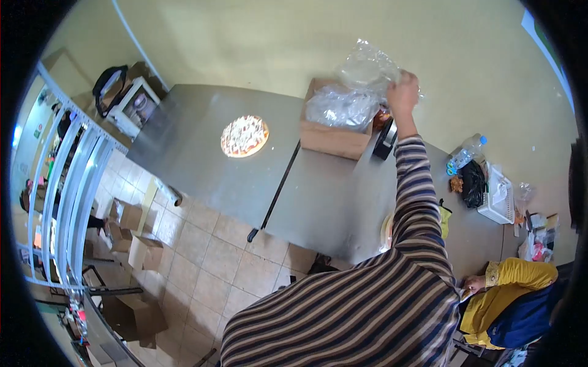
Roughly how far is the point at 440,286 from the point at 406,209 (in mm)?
180

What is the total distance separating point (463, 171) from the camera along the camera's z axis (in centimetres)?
64.2

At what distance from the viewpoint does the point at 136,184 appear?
1.443m

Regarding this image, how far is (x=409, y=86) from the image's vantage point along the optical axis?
0.334 m

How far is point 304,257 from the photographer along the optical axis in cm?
123.3

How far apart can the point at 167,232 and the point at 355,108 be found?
165.7 cm

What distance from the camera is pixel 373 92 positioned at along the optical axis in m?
0.569

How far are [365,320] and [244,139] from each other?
2.271ft

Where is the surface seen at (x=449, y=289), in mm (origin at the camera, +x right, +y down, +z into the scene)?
(174, 119, 136)

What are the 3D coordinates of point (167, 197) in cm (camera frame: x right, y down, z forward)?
(-113.0, 10.2, 134.4)

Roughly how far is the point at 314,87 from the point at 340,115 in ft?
0.610

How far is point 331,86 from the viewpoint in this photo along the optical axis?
614 millimetres

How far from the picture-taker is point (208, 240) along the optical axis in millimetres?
1305

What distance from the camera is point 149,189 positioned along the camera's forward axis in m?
1.438

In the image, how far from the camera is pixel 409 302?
0.149 metres

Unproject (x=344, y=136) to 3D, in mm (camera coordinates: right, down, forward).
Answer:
(144, -152, 557)
